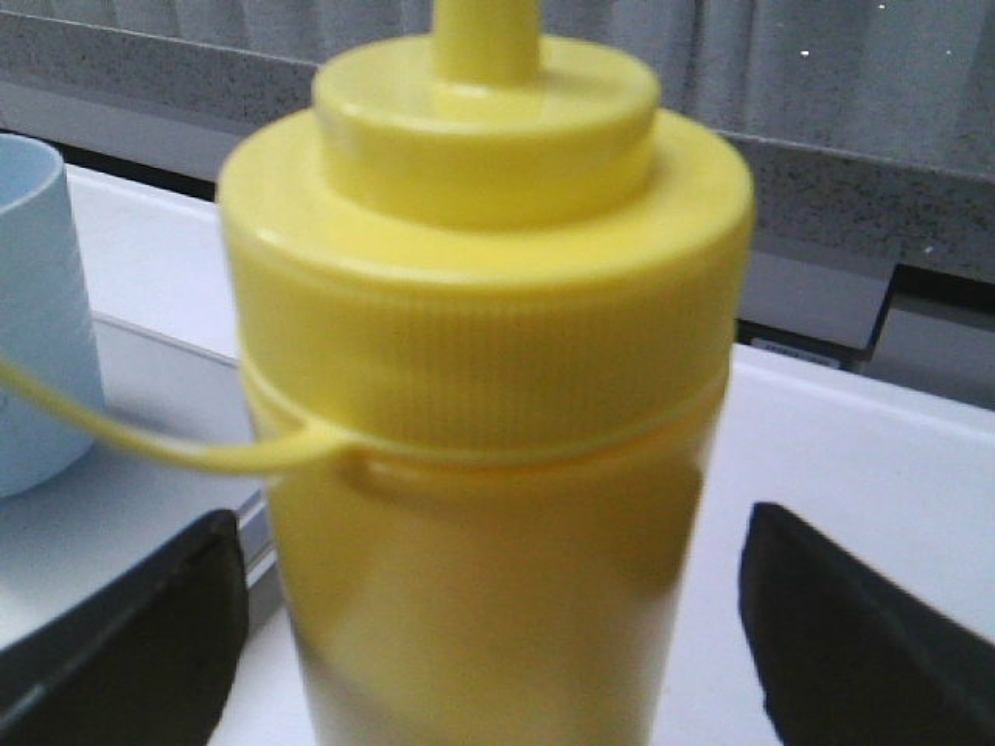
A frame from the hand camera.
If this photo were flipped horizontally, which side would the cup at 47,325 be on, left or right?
right
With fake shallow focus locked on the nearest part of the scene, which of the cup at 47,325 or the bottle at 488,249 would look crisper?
the bottle
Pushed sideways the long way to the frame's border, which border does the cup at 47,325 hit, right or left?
right
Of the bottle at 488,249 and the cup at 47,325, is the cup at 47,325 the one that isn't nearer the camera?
yes
